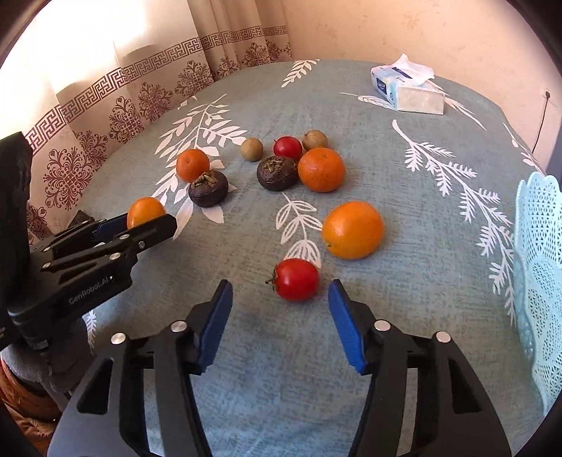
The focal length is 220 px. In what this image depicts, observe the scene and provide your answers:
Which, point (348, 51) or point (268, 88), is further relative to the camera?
point (348, 51)

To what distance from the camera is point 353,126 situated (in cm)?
23.9

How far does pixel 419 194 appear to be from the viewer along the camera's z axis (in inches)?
6.31

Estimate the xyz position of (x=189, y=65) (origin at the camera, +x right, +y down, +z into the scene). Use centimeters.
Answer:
(-25.6, -47.3, 44.8)

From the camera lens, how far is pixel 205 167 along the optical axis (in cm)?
21.7

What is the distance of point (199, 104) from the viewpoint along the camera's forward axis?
395 mm

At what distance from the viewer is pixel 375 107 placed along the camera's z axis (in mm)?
263

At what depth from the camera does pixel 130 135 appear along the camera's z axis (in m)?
0.376

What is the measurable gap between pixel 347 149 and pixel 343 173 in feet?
0.214

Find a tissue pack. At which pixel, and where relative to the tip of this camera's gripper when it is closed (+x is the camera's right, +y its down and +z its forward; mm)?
(407, 89), offset (185, -239, 92)

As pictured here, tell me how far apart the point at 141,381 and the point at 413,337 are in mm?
109

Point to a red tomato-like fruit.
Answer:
(296, 279)

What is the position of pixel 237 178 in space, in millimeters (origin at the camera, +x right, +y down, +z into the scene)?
(-42, -54, 216)

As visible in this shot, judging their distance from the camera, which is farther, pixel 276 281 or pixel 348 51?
pixel 348 51

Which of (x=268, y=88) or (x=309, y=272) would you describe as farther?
(x=268, y=88)

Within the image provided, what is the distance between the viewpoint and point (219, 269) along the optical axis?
0.506 ft

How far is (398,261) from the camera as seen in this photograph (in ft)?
0.430

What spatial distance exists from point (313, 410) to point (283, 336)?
4.9cm

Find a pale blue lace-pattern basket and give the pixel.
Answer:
(537, 281)

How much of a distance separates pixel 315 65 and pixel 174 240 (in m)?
0.493
